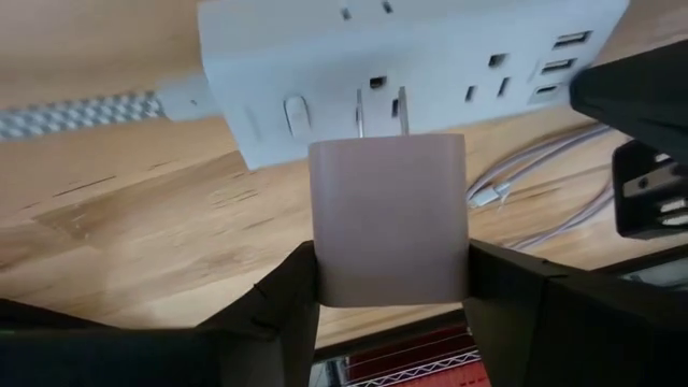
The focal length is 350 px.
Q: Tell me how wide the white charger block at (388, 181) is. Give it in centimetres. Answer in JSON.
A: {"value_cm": 3.8}
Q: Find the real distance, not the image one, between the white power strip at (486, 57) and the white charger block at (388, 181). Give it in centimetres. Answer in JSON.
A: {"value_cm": 5.9}
